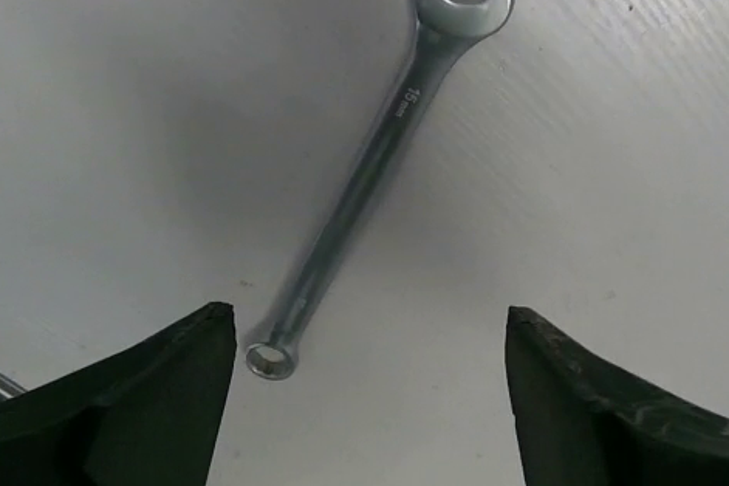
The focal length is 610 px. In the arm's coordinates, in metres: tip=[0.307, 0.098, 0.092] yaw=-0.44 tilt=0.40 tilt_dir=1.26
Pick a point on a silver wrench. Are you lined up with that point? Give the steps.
Silver wrench: pixel (378, 157)
Spot straight below the gripper: (388, 191)
Offset right in the picture ~ -0.004 m
Offset up in the picture ~ 0.014 m
Picture right, in the arm's axes = (cos(yaw), sin(yaw)) = (cos(-0.44), sin(-0.44)) = (0.905, -0.426)
Picture up, in the arm's axes = (-sin(yaw), cos(yaw)) = (0.426, 0.905)
Move = offset right * picture right + offset up * picture up = -0.004 * (0.905, -0.426) + 0.014 * (0.426, 0.905) = (0.002, 0.014) m
Goal = tip + move = (0.307, 0.098) + (0.002, 0.014) = (0.309, 0.112) m
Distance to move = sqrt(0.002**2 + 0.014**2) = 0.014 m
Lined up (within 0.02 m)? 0.014 < 0.02, so yes
